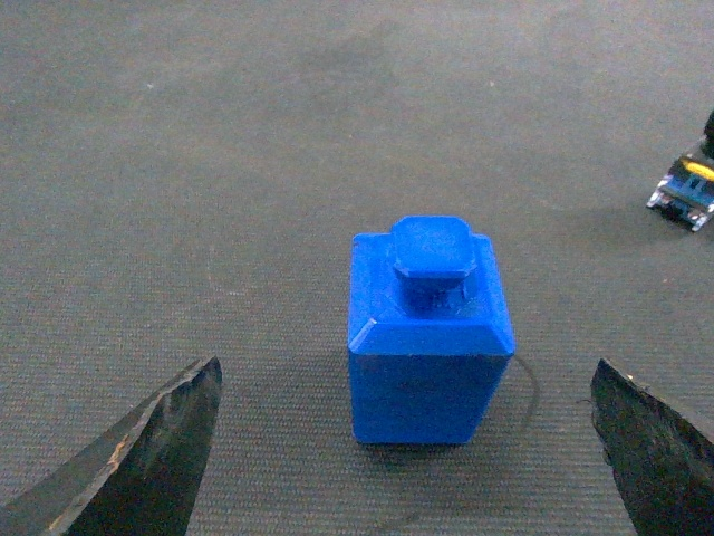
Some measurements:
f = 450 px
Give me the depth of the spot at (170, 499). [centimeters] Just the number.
8.1
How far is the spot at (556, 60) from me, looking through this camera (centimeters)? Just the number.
41.1
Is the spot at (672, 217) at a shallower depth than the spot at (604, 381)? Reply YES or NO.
NO
